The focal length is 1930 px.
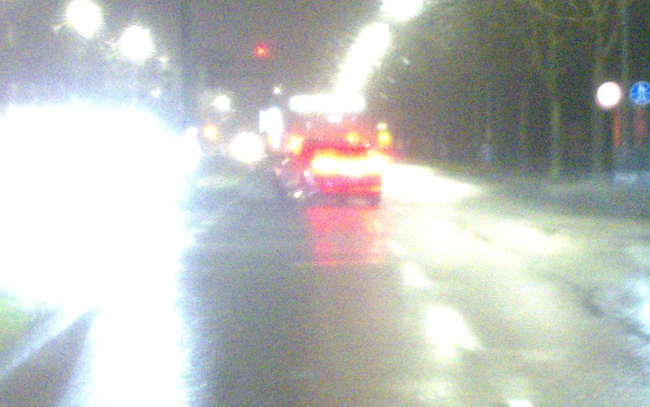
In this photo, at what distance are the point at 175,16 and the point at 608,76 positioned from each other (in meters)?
15.5

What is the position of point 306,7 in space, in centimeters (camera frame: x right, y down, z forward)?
(-40, -423, 4214)

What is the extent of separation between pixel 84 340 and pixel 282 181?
27.4 metres

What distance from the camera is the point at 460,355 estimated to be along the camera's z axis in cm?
1400

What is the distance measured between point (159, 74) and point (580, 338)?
27.7 m

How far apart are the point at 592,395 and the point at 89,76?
31.0 metres

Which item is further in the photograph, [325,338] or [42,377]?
[325,338]

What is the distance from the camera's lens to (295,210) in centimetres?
4221

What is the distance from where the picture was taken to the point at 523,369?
42.8 feet

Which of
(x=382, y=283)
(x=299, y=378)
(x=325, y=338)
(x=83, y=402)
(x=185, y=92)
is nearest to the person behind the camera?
(x=83, y=402)

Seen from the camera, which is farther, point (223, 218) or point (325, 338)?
point (223, 218)

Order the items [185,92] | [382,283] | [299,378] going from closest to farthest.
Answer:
[299,378] → [382,283] → [185,92]

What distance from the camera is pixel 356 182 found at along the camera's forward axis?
44.1m

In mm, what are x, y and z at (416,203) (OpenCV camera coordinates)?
(2091, 0, 44258)

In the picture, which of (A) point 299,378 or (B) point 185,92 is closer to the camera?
(A) point 299,378

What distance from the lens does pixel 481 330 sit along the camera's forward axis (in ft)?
51.7

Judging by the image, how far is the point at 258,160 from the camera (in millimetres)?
42296

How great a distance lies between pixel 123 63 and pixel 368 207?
255 inches

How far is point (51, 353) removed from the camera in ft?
46.1

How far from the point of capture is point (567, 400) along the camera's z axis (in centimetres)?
1185

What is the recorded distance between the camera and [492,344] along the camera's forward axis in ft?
49.0

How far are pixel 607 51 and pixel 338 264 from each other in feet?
99.3

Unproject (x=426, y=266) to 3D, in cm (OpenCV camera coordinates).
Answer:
(122, 74, 2305)
